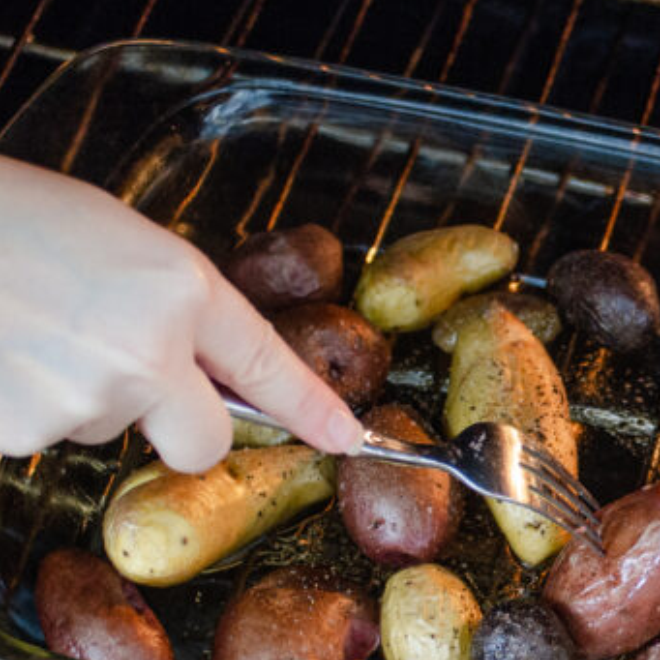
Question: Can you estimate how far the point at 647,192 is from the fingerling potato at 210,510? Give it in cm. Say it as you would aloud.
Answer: Sixteen centimetres.

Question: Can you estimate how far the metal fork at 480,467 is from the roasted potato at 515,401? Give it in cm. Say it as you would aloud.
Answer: Three centimetres.

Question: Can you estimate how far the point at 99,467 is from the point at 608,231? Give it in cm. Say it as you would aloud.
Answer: Fifteen centimetres.

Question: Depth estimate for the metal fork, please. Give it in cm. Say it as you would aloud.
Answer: Fifty-four centimetres.

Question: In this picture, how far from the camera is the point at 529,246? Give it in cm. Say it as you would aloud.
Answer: Sixty-two centimetres.

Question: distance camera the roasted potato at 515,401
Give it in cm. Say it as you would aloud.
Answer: Fifty-seven centimetres.

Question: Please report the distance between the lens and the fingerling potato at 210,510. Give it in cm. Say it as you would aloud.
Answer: Fifty-four centimetres.

